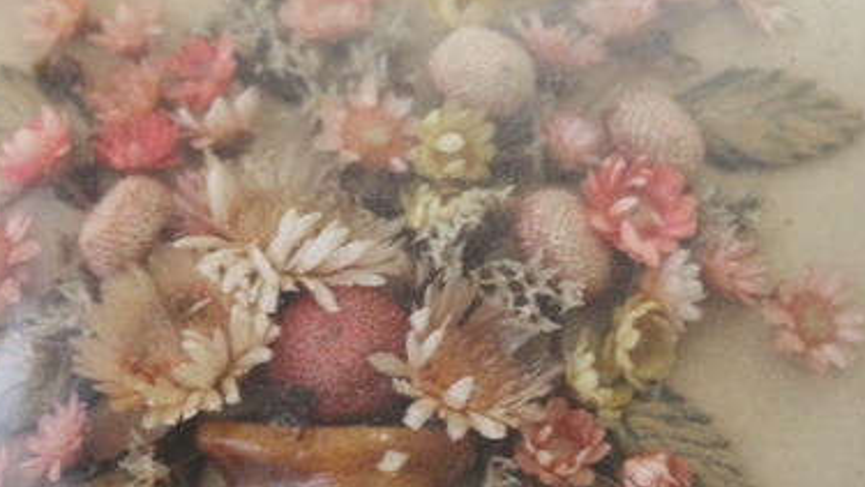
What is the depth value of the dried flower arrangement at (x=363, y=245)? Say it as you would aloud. twenty-three centimetres
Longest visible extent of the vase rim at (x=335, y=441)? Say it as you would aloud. three centimetres
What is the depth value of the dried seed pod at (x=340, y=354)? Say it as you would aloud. twenty-three centimetres
